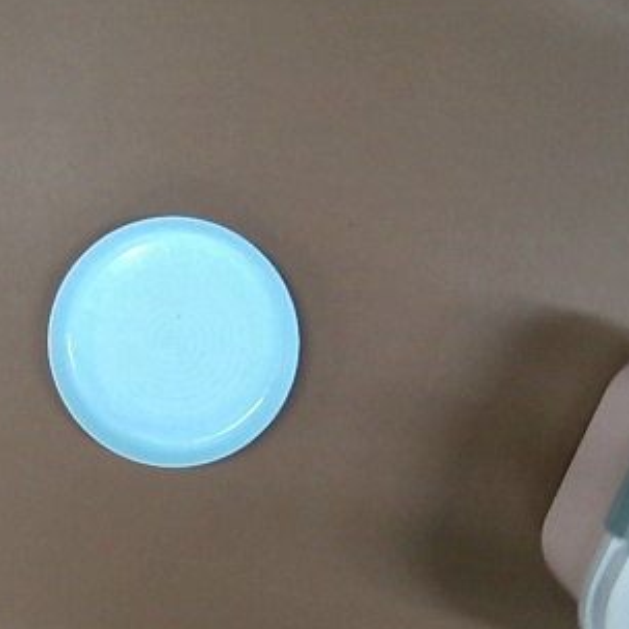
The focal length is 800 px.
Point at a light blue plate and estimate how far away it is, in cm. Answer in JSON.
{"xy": [174, 330], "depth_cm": 60.5}
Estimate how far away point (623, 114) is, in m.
0.584
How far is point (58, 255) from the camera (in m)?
0.601
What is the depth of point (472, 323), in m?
0.610
